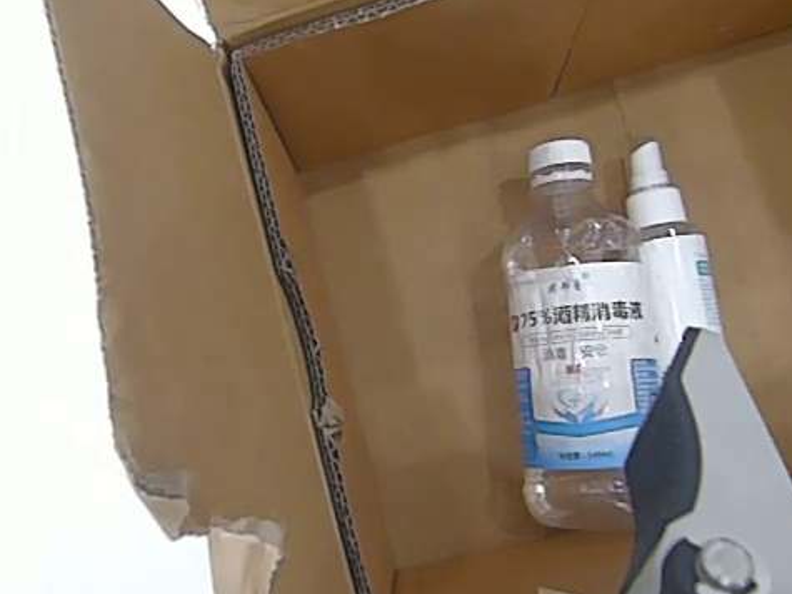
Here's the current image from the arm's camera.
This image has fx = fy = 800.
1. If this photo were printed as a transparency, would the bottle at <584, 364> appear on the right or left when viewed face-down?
Left.
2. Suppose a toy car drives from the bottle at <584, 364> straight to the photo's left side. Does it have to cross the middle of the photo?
Yes.
